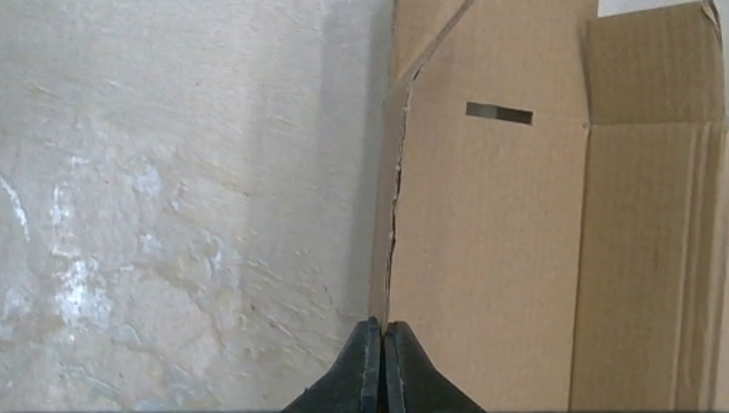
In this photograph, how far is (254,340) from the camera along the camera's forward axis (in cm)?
22.3

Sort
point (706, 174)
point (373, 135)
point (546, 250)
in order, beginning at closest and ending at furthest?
point (706, 174) → point (546, 250) → point (373, 135)

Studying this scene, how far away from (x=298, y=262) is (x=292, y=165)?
34 mm

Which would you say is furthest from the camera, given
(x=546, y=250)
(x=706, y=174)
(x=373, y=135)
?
(x=373, y=135)

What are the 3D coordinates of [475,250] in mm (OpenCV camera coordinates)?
(35, 14, 197)

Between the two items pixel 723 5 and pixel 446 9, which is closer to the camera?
pixel 446 9

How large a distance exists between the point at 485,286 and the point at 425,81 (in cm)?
6.7

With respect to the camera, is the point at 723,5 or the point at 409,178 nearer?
the point at 409,178

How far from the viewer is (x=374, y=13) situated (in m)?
0.225

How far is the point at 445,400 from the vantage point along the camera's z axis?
91mm

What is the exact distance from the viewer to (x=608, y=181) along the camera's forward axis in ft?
0.672

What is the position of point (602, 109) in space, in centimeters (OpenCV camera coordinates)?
(8.0, -3.3, 20.6)

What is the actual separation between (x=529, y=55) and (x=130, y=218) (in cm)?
14.5

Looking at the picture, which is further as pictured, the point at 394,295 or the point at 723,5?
the point at 723,5

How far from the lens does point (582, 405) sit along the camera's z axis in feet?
0.687

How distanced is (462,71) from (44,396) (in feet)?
0.580

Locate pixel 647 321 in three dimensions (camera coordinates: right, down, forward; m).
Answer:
(0.090, 0.037, 0.195)

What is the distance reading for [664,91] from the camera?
19.1 centimetres

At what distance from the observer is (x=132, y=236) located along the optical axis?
0.219 metres

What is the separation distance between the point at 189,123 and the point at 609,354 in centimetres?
16.2

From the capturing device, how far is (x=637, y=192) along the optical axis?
0.198 m

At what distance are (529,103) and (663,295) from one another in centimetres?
7.4

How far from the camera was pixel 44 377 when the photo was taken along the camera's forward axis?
217 millimetres
